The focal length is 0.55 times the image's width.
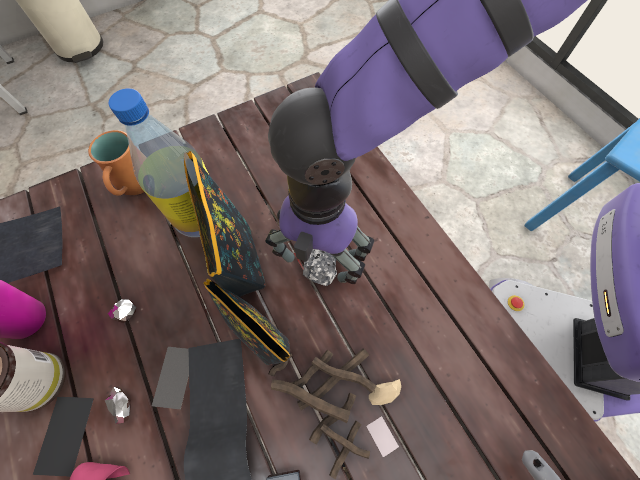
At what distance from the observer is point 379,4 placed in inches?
81.08

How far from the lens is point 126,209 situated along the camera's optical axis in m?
0.614

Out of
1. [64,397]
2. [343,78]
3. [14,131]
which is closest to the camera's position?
[343,78]

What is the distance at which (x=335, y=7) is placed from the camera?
205.3 cm

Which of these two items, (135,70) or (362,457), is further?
(135,70)

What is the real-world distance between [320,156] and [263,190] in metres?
0.376

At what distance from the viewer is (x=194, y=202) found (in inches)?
17.43

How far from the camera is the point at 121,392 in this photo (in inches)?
18.93

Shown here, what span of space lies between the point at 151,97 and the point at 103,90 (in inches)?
10.17

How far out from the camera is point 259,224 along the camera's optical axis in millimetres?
598

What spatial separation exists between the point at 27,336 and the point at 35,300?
2.06 inches

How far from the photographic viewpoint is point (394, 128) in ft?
0.830

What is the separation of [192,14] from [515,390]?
2.377 meters

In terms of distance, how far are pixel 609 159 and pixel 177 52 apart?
197.7 centimetres

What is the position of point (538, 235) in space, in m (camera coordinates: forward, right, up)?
(1.419, 0.867, 0.018)

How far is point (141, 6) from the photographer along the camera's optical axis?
208.3cm

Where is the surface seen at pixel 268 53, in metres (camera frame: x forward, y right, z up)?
(1.896, -0.273, 0.988)

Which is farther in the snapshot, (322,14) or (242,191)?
(322,14)

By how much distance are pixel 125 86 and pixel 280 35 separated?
853 mm

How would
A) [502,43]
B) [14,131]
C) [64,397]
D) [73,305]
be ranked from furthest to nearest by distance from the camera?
[14,131] > [73,305] > [64,397] > [502,43]

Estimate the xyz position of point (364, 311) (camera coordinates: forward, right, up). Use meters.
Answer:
(0.533, 0.066, -0.106)

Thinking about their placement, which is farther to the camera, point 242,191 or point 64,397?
point 242,191

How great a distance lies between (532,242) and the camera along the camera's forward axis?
4.615ft
